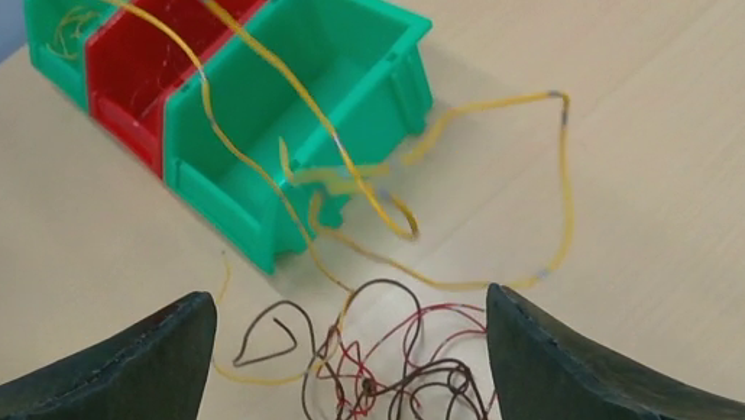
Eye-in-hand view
How much more forward travel do the fingers need to be level with the red box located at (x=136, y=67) in m?
Approx. 0.309 metres.
Should the end effector go left or right so it's aligned with the red box?
Going by the photo, left.
